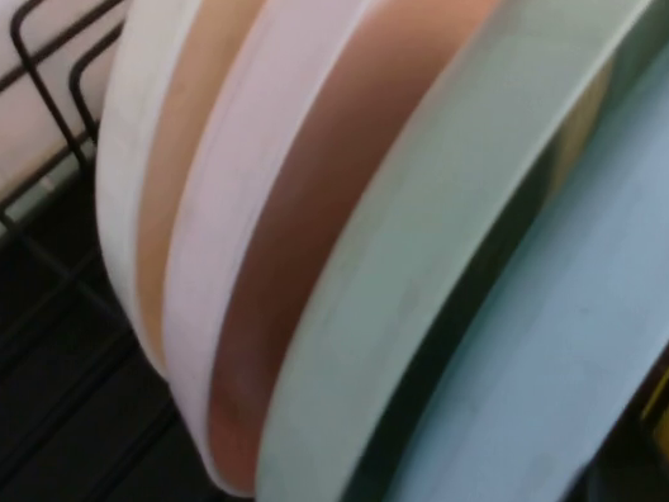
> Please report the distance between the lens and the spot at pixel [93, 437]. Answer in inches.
Close to 11.5 inches.
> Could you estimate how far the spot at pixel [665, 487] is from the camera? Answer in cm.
Maybe 8.2 centimeters.
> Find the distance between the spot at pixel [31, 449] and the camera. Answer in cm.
Its depth is about 29.2 centimeters.
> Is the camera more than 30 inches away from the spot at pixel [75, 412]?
No
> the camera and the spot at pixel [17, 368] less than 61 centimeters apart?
Yes
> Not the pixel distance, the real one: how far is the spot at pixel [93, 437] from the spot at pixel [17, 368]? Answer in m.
Just about 0.043 meters.
